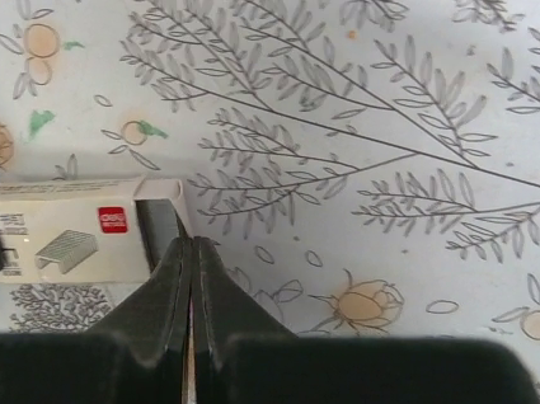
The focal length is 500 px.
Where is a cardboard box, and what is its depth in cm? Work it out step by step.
Location: (67, 231)
Endpoints: (78, 181), (82, 283)
Apparent span = √((82 - 78)² + (283 - 181)²) = 102 px
Physical span ≈ 3.2 cm
Distance = focal length · physical span / apparent span = 500 · 3.2 / 102 = 15.7 cm
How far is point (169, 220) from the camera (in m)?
0.15
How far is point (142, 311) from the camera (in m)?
0.09
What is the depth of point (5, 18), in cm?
16.4
